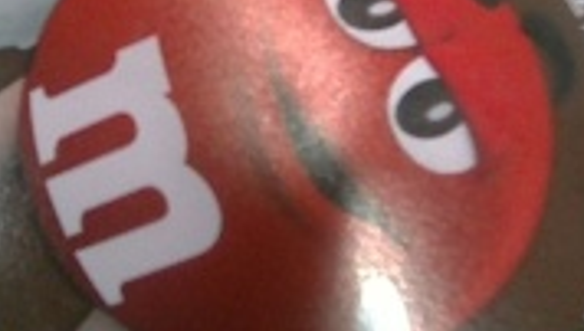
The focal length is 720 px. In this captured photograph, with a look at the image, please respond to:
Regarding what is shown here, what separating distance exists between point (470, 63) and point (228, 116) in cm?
2.3

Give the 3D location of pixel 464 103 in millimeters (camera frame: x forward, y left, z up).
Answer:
(68, -15, 6)

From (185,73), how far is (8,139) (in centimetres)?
1.7

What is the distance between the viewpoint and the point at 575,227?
0.068m

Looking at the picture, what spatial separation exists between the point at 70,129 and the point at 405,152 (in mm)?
29

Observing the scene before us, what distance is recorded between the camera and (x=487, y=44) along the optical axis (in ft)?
0.229

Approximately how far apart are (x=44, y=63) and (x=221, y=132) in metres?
0.017

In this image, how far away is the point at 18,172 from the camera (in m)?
0.059

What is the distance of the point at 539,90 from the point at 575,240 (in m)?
0.013

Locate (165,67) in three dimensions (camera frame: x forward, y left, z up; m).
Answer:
(0.062, 0.011, 0.009)

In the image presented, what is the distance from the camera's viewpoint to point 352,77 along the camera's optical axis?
0.066 metres

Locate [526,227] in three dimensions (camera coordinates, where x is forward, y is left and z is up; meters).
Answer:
(0.067, -0.019, -0.005)

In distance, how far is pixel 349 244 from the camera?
0.209ft

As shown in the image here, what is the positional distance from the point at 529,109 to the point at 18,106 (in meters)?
0.046

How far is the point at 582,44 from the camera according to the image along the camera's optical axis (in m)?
0.071

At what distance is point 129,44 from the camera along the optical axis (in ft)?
0.204

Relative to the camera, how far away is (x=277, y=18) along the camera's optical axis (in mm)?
66

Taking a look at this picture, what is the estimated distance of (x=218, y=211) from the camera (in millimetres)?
61
